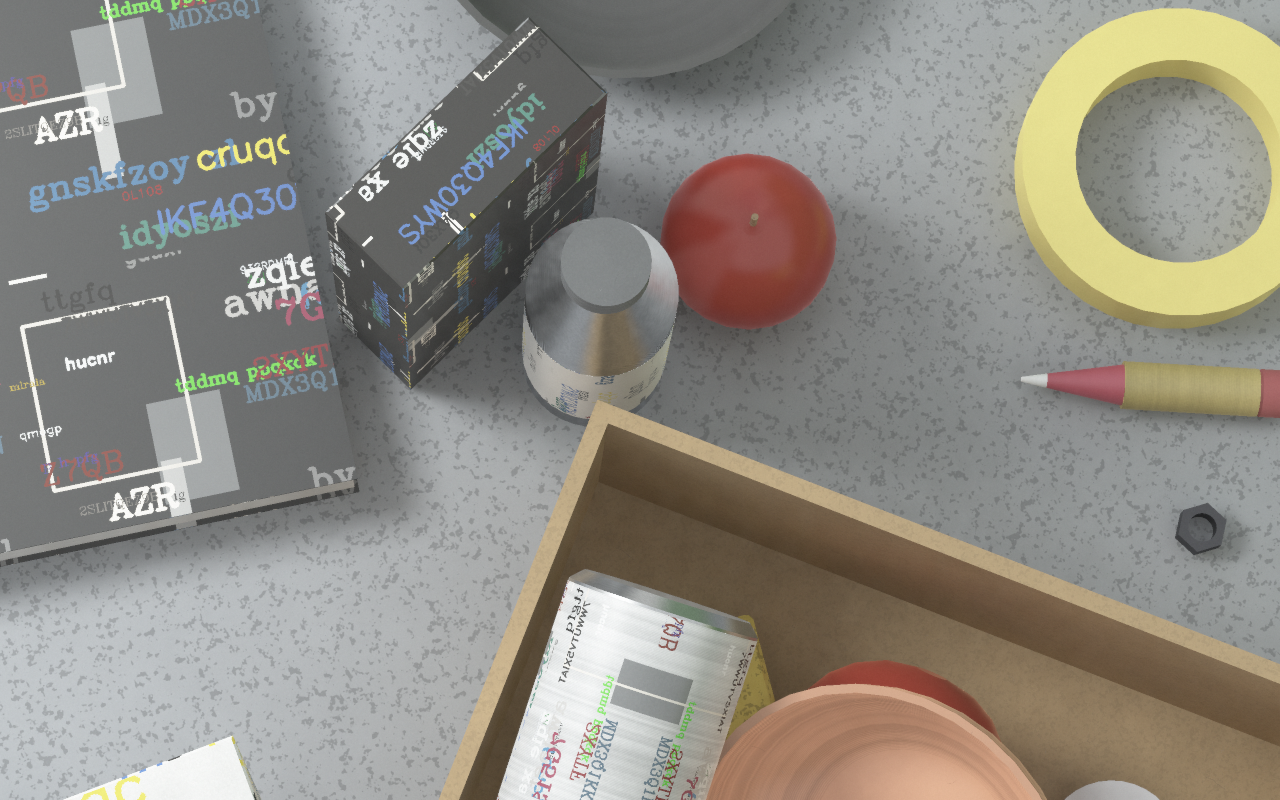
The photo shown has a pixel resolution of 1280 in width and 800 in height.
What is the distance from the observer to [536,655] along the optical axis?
5.325ft

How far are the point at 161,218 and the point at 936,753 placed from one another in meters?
0.345

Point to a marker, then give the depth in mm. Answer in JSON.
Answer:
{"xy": [1173, 388], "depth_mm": 1635}

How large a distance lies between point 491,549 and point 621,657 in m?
0.173

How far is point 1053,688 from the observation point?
162.8cm

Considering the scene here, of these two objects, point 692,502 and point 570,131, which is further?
point 692,502

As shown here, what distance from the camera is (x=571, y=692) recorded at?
1.475 meters

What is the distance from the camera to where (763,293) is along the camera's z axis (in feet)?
5.261

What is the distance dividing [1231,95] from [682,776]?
1.206 feet

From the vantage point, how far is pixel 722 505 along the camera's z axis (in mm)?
1587

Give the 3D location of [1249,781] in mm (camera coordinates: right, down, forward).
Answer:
(219, 137, 1624)

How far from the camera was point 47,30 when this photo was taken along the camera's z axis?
1.633 m

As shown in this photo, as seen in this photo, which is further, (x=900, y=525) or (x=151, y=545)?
(x=151, y=545)

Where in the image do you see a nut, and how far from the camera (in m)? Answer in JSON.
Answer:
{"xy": [1208, 515], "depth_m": 1.637}

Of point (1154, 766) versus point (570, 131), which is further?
point (1154, 766)

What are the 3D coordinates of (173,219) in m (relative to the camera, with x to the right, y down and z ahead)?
(-0.167, -0.065, 1.622)

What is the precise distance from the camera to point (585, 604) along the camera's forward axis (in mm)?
1479

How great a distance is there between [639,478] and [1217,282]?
224 mm

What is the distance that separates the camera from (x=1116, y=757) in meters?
1.624
